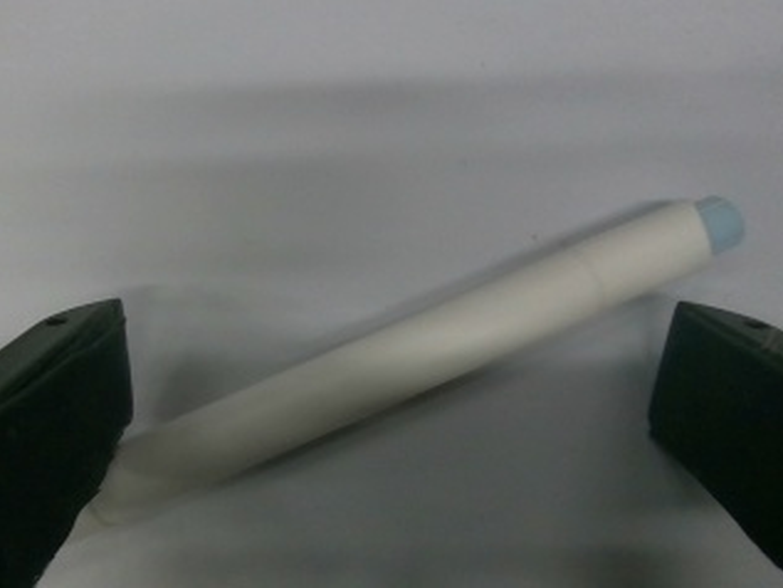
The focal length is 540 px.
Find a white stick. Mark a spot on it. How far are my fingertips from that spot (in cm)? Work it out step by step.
Where the fingertips would meet: pixel (377, 322), depth ≈ 11.2 cm
White stick: pixel (389, 366), depth ≈ 9.2 cm
Forward = object depth - fingertip depth = 9.2 - 11.2 = -2.0 cm
Right of the fingertips ≈ 0.0 cm
Down from the fingertips ≈ 0.6 cm
Distance = √(forward² + right² + down²) = √((-2.0)² + 0.0² + 0.6²) = 2.1 cm
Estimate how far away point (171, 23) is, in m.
0.123
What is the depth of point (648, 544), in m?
0.092
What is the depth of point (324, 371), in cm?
9.2
